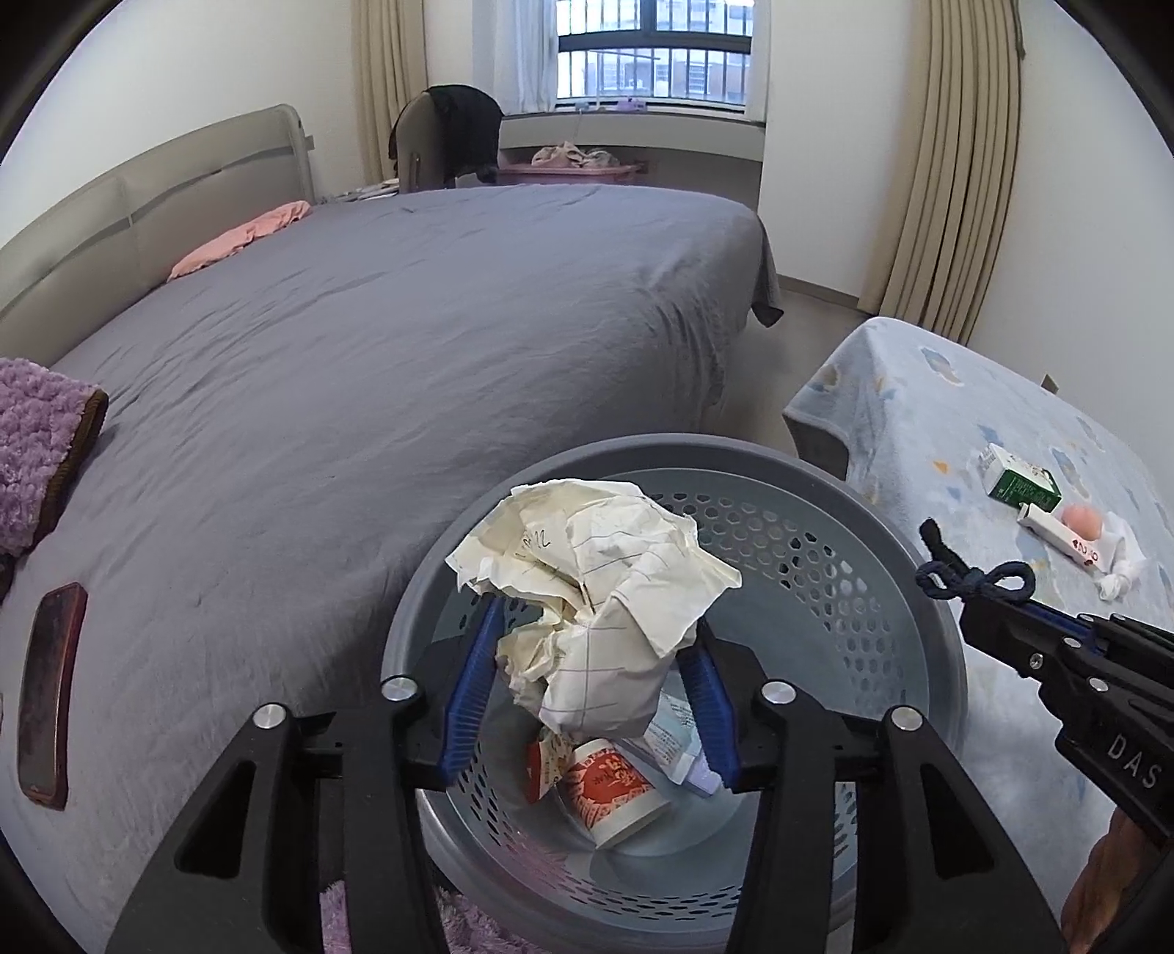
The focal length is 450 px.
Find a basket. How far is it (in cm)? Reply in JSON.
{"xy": [843, 514], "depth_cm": 22.4}
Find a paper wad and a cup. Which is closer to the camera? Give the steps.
Paper wad: pixel (594, 579), depth ≈ 10.4 cm
Cup: pixel (613, 792), depth ≈ 28.8 cm
Compare the depths: 10.4 < 28.8
Closer: paper wad
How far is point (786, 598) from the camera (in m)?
0.283
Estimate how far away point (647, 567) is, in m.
0.099
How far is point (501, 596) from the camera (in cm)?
11.3
